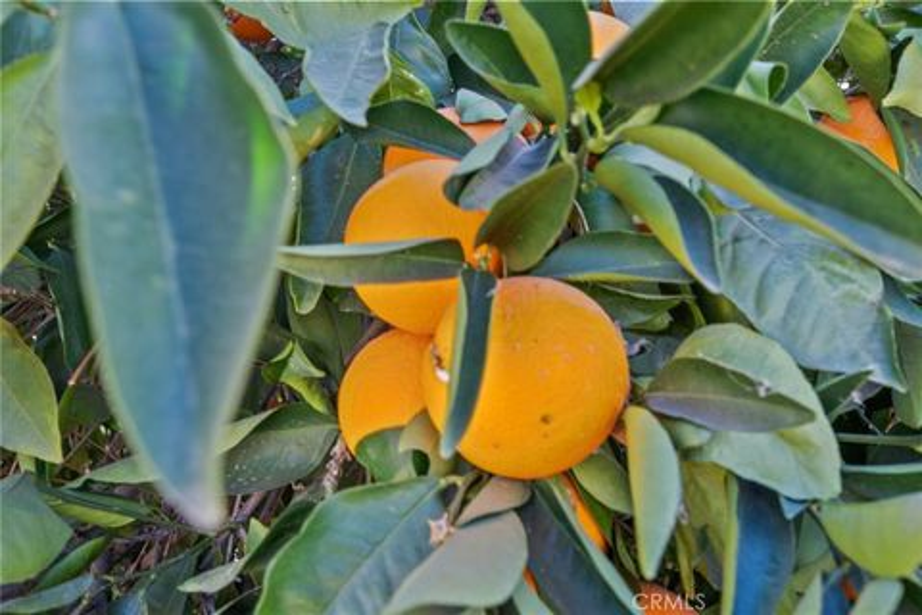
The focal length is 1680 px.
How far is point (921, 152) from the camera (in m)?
0.815
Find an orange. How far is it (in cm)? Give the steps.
Position in the image: (536, 379)
Opposite edges: (490, 471), (582, 293)
Size in pixels = sqrt((582 - 490)**2 + (471 - 293)**2) = 200 px
True size ~ 7.6 cm
Distance = focal length * true size / size in pixels = 1680 * 7.6 / 200 = 63.8 cm
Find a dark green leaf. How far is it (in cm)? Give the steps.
Position in the image: (467, 354)
Opposite edges: (450, 456), (481, 271)
Size in pixels = sqrt((481 - 450)**2 + (456 - 271)**2) = 188 px
True size ~ 6.6 cm
Distance = focal length * true size / size in pixels = 1680 * 6.6 / 188 = 59.0 cm
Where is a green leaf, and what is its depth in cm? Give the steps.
Position in the image: (373, 262)
Opposite edges: (279, 264), (463, 258)
Size in pixels = sqrt((463 - 279)**2 + (264 - 258)**2) = 184 px
True size ~ 6.8 cm
Distance = focal length * true size / size in pixels = 1680 * 6.8 / 184 = 62.1 cm
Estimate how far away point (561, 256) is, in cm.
68.4
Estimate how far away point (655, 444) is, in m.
0.631
